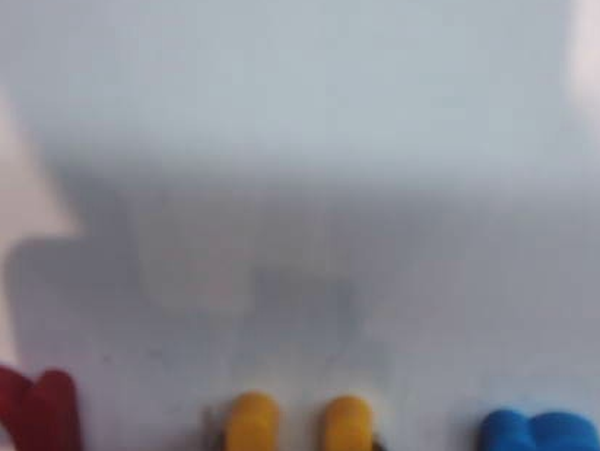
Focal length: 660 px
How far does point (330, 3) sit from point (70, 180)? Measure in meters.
0.042 m
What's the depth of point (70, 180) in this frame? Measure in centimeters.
9.2 cm
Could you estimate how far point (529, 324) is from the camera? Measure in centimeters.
9.2 cm
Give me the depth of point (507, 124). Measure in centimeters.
8.2 cm
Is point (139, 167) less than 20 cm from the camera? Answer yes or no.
yes
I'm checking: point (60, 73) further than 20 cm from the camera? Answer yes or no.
no
